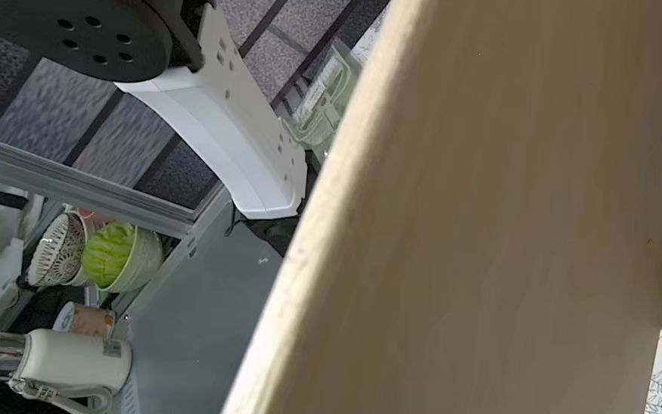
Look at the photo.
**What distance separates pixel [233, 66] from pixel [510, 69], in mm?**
304

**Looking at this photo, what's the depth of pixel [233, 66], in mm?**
376

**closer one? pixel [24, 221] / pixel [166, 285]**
pixel [166, 285]

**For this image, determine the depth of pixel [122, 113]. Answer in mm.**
765

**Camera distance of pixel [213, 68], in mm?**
349

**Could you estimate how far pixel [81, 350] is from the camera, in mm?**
824

